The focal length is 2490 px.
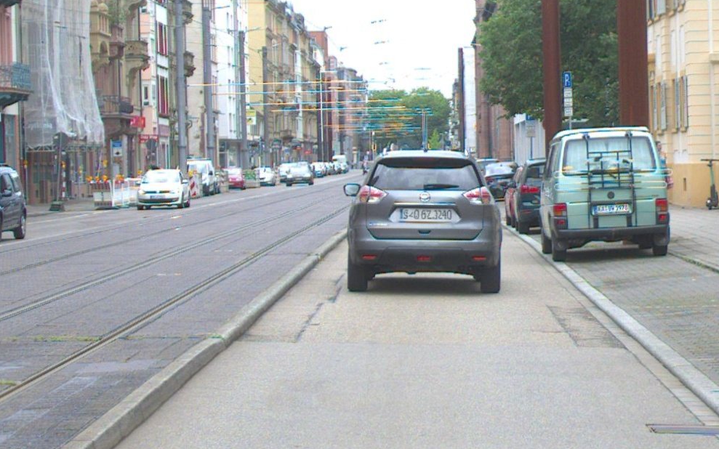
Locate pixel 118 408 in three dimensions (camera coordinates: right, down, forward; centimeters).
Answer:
(-139, 105, 1442)

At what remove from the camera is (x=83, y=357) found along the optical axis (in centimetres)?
1825

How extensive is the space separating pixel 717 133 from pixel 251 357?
4524 centimetres

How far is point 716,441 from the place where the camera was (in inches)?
567

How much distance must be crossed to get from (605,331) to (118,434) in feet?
35.2

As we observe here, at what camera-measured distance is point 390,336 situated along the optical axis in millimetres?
21973

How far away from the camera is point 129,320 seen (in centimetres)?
2264

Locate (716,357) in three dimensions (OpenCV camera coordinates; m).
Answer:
(2.82, 1.04, 19.62)

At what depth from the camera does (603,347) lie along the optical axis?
2121 cm

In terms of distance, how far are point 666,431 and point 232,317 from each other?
26.6ft

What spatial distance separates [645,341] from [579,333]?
3.01ft

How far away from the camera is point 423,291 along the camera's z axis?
1153 inches

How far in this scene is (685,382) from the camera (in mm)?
18123

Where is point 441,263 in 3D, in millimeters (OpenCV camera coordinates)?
(940, 439, 28447)

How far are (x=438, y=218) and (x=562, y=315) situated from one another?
3493mm

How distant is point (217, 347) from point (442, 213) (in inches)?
396

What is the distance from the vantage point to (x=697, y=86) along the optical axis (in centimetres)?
6830

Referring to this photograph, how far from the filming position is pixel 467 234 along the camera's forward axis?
28.3m
